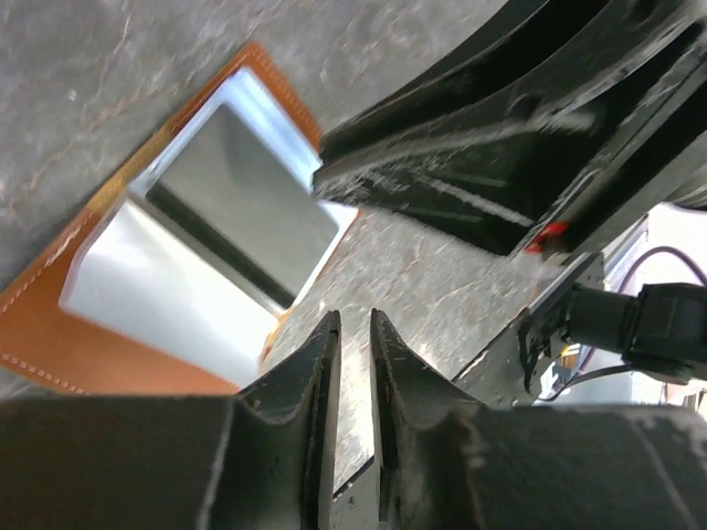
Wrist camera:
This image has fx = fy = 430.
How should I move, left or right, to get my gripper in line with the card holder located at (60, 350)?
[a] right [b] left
b

